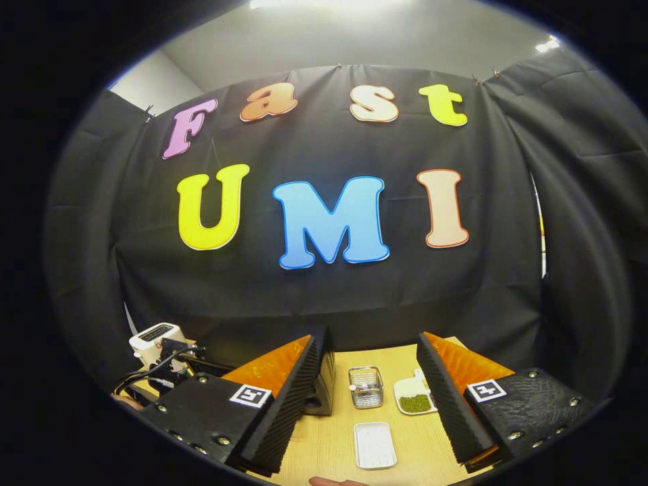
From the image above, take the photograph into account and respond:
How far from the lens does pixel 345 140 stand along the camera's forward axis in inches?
26.15

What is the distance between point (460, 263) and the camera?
0.630 metres

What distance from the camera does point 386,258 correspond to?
0.658m

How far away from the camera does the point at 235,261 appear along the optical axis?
2.250 feet

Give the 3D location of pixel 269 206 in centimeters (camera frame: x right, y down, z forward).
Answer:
(-17.9, -13.2, 68.0)

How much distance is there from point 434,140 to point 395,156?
7.34 inches

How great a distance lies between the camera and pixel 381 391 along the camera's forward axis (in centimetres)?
39.1

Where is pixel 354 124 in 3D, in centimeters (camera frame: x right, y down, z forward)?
(8.8, -48.2, 66.1)

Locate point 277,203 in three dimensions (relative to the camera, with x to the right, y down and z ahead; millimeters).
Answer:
(-152, -143, 679)

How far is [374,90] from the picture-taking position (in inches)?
25.84

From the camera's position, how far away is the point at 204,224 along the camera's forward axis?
2.242 feet

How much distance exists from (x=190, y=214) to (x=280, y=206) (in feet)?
1.181

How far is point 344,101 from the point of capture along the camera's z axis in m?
0.663

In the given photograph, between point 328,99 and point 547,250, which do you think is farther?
point 328,99

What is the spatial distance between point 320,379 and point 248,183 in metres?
0.667

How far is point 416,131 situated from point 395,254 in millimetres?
522

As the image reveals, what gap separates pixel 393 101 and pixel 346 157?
36.6 centimetres

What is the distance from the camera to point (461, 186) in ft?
2.063

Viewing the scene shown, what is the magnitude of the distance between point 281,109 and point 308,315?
2.817ft
